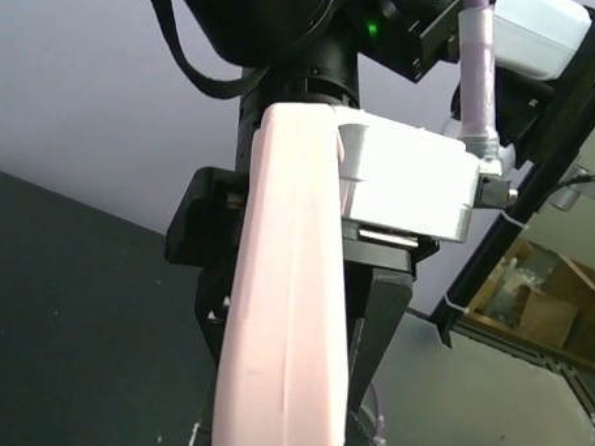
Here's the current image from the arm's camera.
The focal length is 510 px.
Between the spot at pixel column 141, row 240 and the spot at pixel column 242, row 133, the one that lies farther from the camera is the spot at pixel column 141, row 240.
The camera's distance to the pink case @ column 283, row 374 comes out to six centimetres.
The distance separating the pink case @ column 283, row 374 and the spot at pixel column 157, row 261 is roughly sixty-three centimetres.
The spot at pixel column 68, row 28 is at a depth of sixty-eight centimetres.
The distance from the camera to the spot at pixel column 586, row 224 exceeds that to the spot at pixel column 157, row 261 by two hundred forty centimetres.
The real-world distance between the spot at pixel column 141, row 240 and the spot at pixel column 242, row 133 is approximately fifty centimetres.
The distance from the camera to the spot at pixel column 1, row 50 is sixty-nine centimetres.
